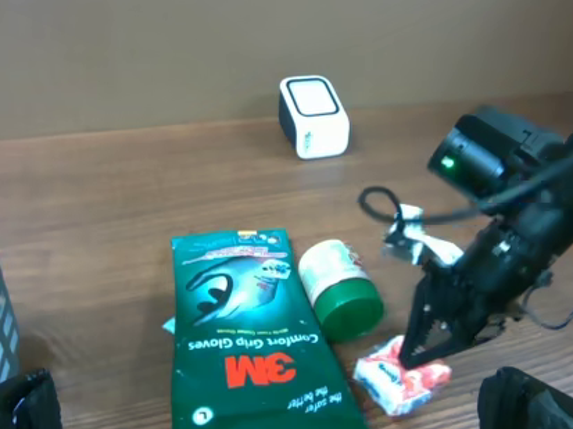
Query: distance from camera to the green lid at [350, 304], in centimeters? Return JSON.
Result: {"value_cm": 41.8}
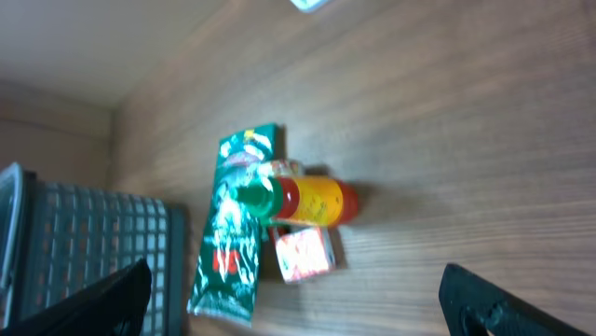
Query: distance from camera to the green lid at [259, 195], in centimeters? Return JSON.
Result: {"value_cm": 27.5}
